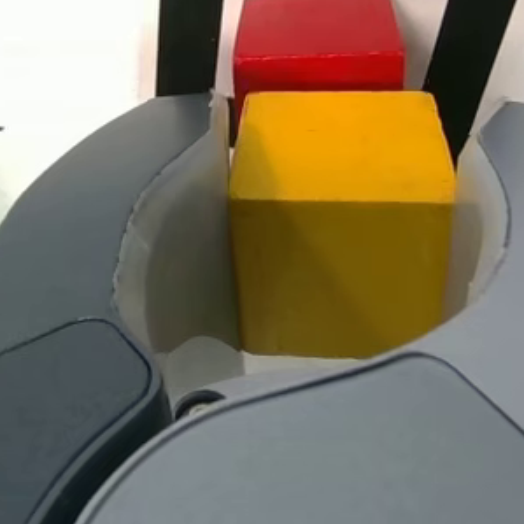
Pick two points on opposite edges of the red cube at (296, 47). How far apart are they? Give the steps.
Physical size ≈ 4.0 cm
Opposite edges: (233, 59), (397, 29)
Size in pixels = √((397 - 233)² + (59 - 29)²) = 167 px
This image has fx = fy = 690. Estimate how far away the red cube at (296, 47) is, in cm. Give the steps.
Depth = focal length × physical size / size in pixels = 690 × 4.0 / 167 = 16.5 cm
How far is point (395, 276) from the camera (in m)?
0.121
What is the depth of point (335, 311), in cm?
12.6
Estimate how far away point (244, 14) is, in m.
0.180
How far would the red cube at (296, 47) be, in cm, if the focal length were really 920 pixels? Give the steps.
Depth = focal length × physical size / size in pixels = 920 × 4.0 / 167 = 22.0 cm
